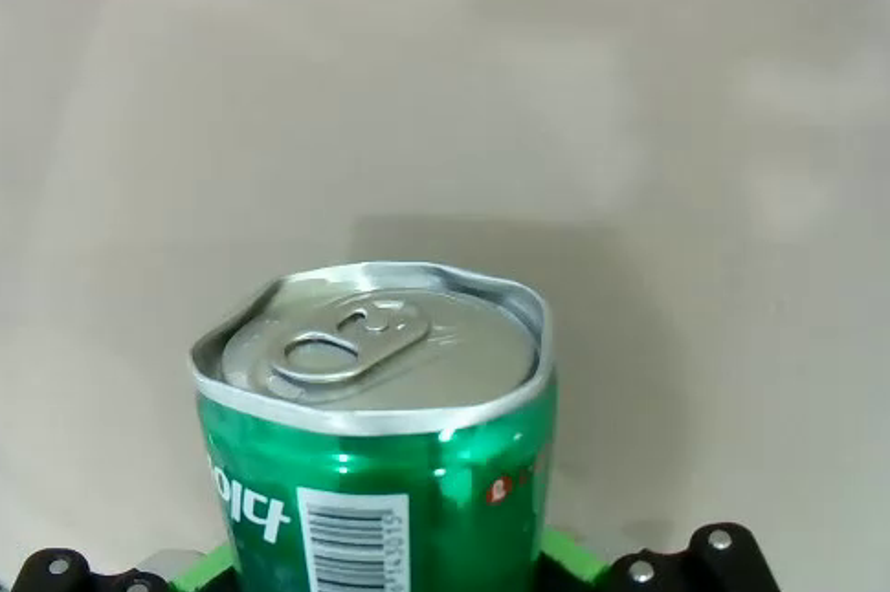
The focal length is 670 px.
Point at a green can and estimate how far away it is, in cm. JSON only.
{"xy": [378, 394], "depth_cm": 9.0}
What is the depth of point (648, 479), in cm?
14.5
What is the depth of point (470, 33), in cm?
12.5
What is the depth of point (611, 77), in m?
0.119
